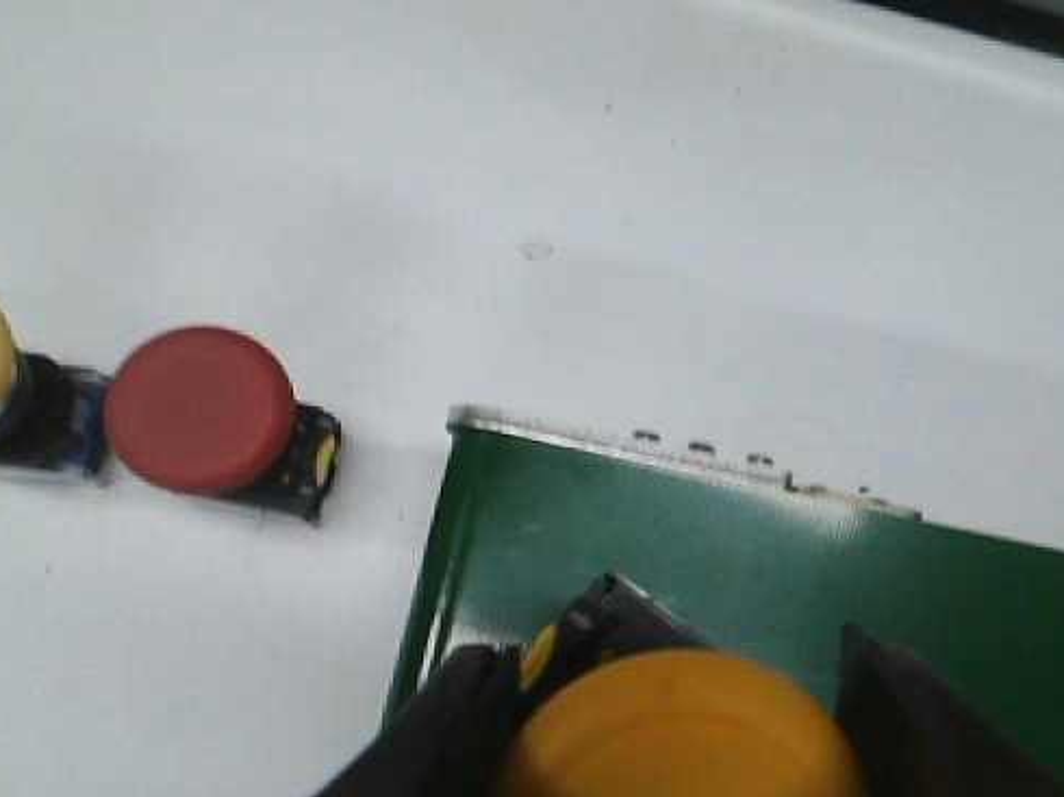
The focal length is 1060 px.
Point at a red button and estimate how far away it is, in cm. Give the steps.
Pixel: (200, 402)
Edge pixels: (199, 329), (199, 491)
Size in the image = 491 - 329 = 162 px
True size ≈ 3.6 cm
Distance from the camera = focal length × true size / size in the image = 1060 × 3.6 / 162 = 23.6 cm
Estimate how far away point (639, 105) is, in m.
0.34
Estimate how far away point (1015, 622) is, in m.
0.25
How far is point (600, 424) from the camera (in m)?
0.32
